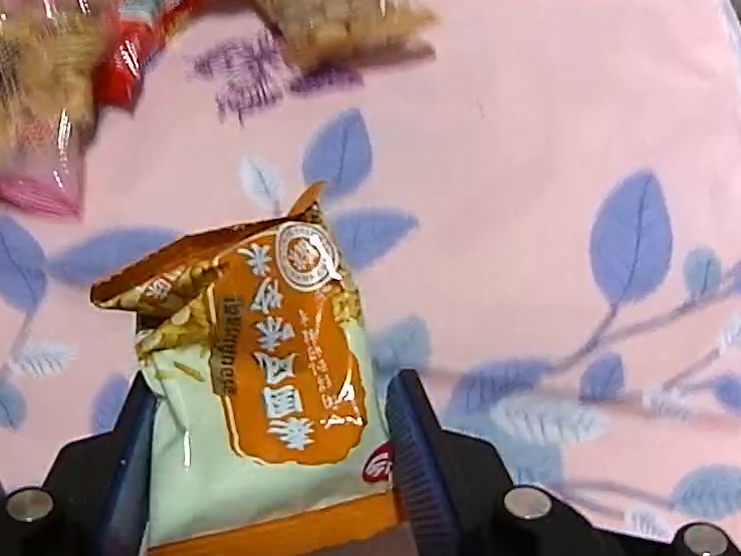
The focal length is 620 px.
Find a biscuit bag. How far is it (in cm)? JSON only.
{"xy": [274, 451], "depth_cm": 10.4}
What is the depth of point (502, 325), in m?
0.184
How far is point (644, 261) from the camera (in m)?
0.186
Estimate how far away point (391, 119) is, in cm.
23.9
